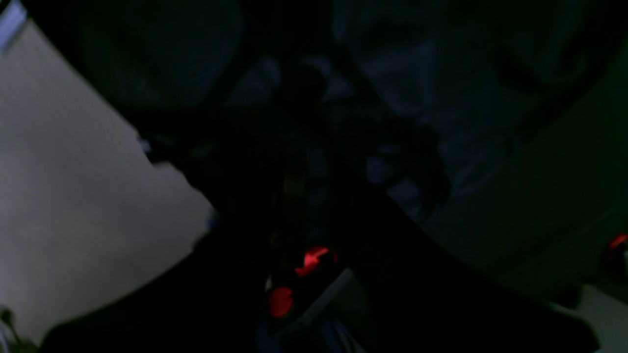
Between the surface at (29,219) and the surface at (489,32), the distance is 27.5 cm.
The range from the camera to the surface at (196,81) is 12.3 cm.
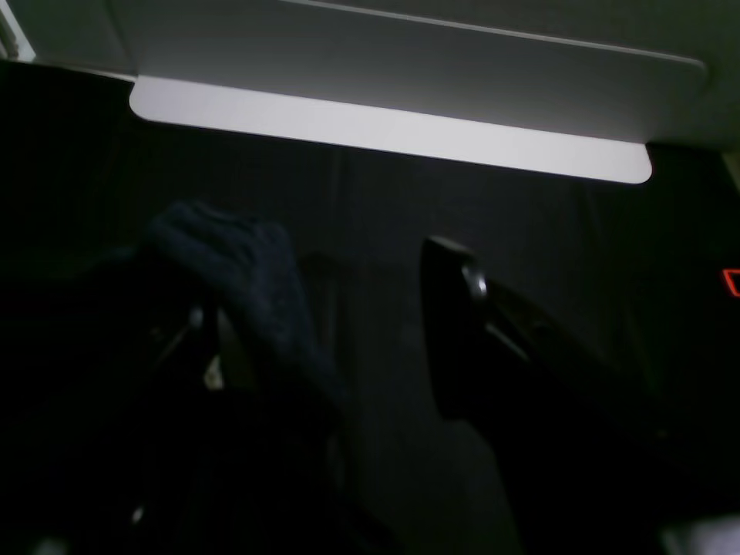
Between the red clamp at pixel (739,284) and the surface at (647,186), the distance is 12.7 cm.
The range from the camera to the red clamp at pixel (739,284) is 42.4 cm.
